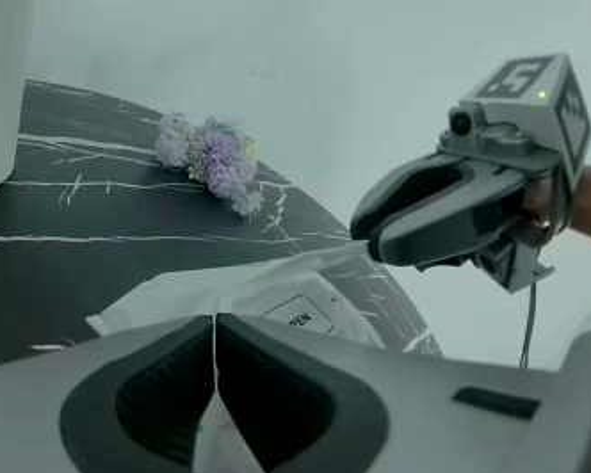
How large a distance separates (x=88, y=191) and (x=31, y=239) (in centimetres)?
8.4

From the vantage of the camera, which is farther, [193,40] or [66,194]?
[193,40]

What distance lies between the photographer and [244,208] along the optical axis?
1.110 feet

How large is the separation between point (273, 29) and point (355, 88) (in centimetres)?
21.7

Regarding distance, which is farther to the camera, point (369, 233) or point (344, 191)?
point (344, 191)

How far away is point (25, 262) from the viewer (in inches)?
4.54

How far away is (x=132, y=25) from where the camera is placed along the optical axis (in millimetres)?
413

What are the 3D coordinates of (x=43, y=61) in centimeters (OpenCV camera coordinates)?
(-46.5, -33.2, 29.2)

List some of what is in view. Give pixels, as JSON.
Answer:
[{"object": "pack", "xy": [273, 299]}]

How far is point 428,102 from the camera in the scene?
0.570 metres

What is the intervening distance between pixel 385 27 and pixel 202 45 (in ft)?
1.325

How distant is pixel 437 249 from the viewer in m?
0.152

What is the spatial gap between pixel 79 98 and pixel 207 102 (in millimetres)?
277

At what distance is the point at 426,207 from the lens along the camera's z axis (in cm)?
15.5

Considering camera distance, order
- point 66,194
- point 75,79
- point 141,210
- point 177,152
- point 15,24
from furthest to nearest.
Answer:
point 75,79, point 177,152, point 141,210, point 66,194, point 15,24

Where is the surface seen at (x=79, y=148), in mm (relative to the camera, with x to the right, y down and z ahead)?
(-245, -98, 230)

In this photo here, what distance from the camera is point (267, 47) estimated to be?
0.484 m

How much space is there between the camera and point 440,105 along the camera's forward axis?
57.6cm
